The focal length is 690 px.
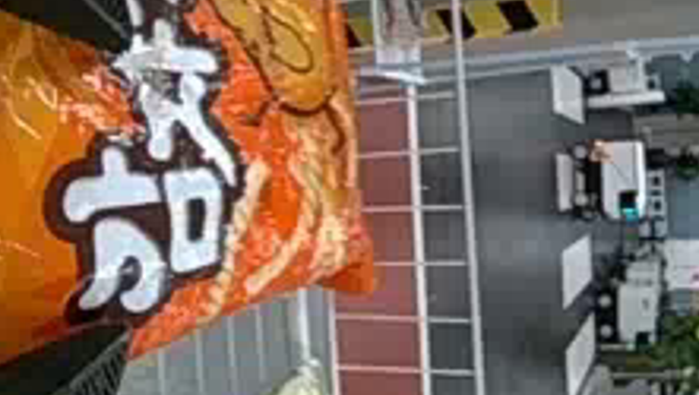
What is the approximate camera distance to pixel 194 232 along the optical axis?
0.685ft

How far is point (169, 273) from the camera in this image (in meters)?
0.202

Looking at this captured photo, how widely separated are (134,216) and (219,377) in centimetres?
14.9

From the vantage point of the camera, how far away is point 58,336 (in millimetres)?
175

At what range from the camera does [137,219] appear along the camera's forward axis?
189mm

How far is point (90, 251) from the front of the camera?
0.178m

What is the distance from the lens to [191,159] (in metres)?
0.205

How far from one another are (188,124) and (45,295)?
6.2cm

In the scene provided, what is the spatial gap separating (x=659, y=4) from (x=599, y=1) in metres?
0.156

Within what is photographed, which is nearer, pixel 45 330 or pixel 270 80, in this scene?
pixel 45 330

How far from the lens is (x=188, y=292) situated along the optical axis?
212 mm

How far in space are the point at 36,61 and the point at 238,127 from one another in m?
0.071

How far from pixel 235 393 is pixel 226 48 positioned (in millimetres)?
176

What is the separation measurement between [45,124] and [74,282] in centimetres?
4.0

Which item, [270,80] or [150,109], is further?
[270,80]

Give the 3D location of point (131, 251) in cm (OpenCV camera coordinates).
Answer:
(-5.9, 1.4, 18.9)

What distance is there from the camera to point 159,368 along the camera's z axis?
0.279m

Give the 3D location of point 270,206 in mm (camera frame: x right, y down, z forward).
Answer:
(-27, 3, 243)

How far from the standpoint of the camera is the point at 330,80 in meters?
0.281

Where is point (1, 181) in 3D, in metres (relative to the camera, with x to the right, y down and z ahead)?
(-0.080, -0.004, 0.162)
